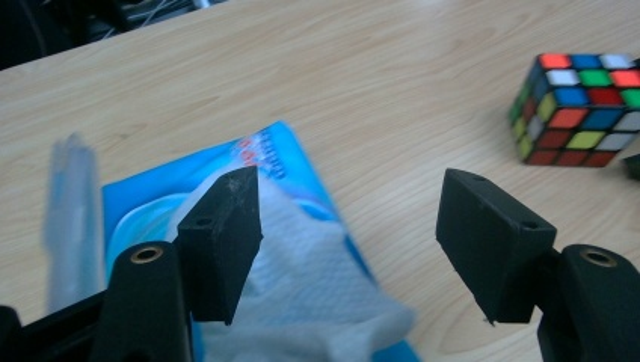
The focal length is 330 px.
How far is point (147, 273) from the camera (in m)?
0.061
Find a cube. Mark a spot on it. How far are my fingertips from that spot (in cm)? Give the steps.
Where the fingertips would meet: pixel (347, 203), depth ≈ 11.4 cm
Cube: pixel (574, 113), depth ≈ 19.9 cm
Forward = object depth − fingertip depth = 19.9 − 11.4 = 8.5 cm
Right of the fingertips ≈ 14.7 cm
Down from the fingertips ≈ -4.9 cm
Distance = √(forward² + right² + down²) = √(8.5² + 14.7² + (-4.9)²) = 17.7 cm
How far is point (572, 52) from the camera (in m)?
0.313
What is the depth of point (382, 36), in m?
0.357
